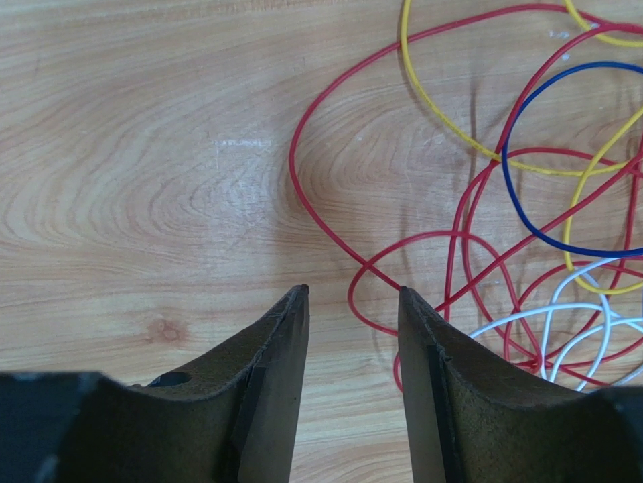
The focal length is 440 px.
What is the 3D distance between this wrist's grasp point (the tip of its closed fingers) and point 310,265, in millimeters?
30

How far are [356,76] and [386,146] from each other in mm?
27

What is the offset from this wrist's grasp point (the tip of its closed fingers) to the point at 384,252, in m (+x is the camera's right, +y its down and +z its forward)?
(0.014, -0.016, 0.022)

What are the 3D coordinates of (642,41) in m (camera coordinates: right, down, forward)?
(0.117, -0.073, 0.149)

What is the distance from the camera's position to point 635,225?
0.547ft

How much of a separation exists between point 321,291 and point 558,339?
0.106 metres

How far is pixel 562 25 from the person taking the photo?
148mm

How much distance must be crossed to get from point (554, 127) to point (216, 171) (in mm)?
127

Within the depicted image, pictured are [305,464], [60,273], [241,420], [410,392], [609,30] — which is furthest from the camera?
[305,464]

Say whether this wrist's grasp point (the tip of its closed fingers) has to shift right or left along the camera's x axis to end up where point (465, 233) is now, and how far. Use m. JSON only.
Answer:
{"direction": "right", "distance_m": 0.046}

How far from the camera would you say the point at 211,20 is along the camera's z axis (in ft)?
0.492

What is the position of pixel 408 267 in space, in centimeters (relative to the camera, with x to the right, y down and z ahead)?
(3.5, 1.0, 17.2)

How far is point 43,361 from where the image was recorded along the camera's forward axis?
0.184 m

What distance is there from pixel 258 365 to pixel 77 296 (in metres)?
0.125

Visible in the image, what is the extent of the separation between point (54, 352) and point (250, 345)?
13.0 cm

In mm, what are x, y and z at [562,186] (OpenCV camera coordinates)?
(95, -21, 163)

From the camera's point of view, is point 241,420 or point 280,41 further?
point 280,41

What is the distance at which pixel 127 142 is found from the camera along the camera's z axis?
161 mm

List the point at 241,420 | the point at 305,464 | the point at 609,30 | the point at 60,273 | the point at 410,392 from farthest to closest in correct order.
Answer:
the point at 305,464
the point at 60,273
the point at 609,30
the point at 410,392
the point at 241,420

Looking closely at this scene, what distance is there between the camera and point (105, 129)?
0.524 feet

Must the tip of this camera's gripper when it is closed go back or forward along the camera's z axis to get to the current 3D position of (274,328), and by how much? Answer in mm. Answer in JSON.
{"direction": "back", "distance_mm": 43}

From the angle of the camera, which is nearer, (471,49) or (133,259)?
(471,49)

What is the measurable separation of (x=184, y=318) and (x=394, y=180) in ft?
0.327

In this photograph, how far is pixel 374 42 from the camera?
0.494ft

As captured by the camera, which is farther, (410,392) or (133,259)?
(133,259)

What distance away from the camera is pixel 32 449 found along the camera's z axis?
3.2 cm

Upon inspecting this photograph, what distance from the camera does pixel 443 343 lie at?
0.308ft
